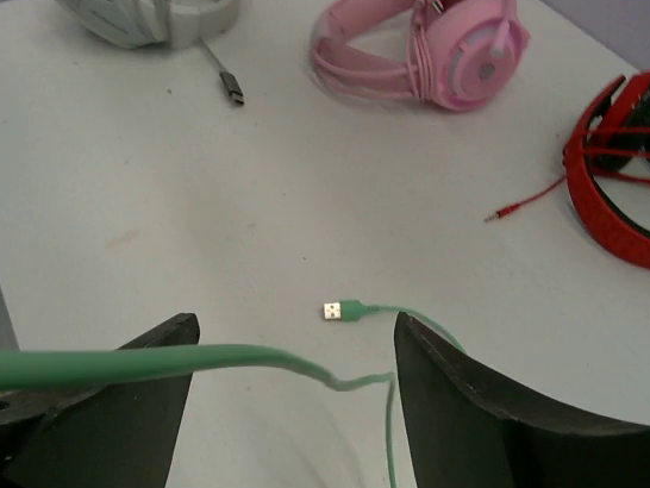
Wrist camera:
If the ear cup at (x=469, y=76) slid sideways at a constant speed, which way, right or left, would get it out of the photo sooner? right
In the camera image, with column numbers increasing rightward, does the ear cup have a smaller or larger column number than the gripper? larger
